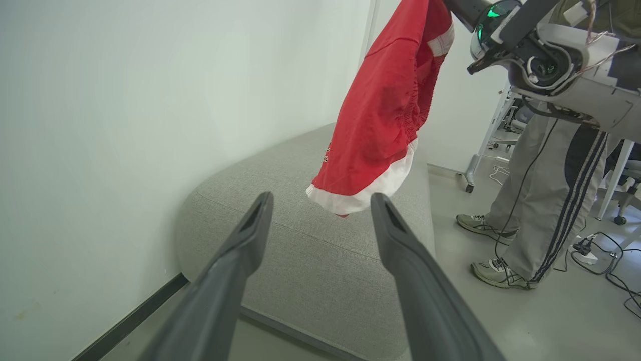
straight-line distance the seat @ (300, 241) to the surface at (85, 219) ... 37.9 cm.
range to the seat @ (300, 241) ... 46.1 cm.
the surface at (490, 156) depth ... 291.5 cm.
